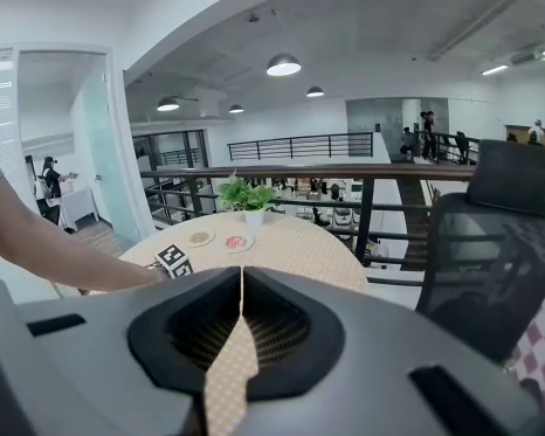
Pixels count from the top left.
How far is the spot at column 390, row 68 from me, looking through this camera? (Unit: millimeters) I'd say 3553 millimeters.
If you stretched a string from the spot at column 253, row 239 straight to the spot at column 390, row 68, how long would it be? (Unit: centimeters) I'd say 612.3 centimeters.
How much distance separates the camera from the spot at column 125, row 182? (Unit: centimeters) The spot at column 125, row 182 sits about 140.7 centimeters away.
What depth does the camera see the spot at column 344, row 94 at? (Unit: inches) That's 178.2 inches.
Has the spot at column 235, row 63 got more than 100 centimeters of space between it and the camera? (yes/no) Yes.
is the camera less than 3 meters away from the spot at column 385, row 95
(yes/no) No.
